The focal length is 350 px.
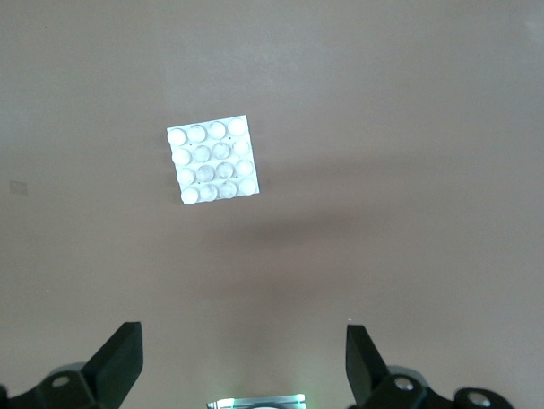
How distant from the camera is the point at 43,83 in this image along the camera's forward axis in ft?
1.77

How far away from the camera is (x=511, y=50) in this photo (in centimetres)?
52.1

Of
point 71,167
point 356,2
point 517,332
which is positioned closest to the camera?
point 356,2

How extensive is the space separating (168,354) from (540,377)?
2.379 ft

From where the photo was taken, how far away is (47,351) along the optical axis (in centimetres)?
66.6

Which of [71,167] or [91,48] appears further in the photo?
[71,167]

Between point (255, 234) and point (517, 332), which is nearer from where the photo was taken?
point (255, 234)

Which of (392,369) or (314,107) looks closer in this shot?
(314,107)

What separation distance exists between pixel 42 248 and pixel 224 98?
41.9 centimetres

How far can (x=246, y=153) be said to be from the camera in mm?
556

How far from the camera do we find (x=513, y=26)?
1.679ft

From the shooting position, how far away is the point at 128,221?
59.7 centimetres

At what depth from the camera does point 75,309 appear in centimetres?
64.2

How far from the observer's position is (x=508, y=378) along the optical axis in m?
0.67

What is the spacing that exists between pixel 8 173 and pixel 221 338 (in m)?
0.47

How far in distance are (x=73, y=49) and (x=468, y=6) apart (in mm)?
594

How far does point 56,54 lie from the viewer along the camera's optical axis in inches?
20.74

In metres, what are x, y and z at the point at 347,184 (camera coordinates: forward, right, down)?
(0.577, 0.125, -0.033)

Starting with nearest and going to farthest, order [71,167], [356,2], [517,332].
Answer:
[356,2] → [71,167] → [517,332]

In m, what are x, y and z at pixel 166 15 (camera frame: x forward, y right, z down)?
(0.512, -0.157, -0.281)

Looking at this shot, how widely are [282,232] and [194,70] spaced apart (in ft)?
0.98

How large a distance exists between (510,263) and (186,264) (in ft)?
1.88

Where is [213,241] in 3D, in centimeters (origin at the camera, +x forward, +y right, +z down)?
(60.6, -10.2, 6.5)
